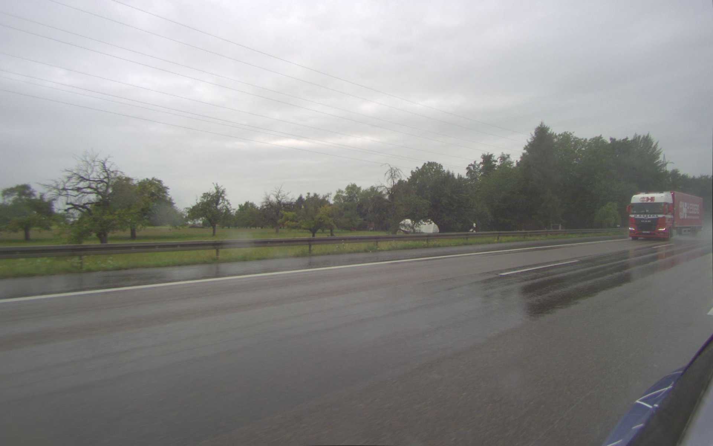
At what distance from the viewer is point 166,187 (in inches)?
1852

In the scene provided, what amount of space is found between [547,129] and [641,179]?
910 inches

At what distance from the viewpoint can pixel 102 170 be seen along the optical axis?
2523cm

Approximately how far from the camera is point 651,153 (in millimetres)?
66036

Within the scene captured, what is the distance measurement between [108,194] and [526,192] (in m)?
51.6

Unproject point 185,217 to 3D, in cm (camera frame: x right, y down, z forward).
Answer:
(-2175, -10, 4823)

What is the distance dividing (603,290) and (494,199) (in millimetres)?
53063

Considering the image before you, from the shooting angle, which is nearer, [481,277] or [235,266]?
[481,277]

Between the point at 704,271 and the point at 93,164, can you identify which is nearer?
the point at 704,271

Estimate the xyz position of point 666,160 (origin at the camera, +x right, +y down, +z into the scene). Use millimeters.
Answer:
(64883, -11650, 76049)

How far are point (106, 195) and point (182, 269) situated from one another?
62.1ft

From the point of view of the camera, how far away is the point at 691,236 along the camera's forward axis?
102 feet

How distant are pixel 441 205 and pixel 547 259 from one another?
3633cm

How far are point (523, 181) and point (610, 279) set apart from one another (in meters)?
48.6

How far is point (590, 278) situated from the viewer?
9.31 m

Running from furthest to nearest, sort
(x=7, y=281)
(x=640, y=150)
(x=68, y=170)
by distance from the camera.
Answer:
(x=640, y=150) → (x=68, y=170) → (x=7, y=281)

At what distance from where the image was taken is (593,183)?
6202cm

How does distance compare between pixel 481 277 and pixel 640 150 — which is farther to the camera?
pixel 640 150

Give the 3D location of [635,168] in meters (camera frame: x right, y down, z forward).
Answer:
(46.31, -7.98, 60.27)

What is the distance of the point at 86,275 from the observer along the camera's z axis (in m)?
10.3

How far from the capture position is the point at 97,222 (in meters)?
23.1

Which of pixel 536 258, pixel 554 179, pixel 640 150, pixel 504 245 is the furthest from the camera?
pixel 640 150

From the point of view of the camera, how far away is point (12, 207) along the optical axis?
36.6m
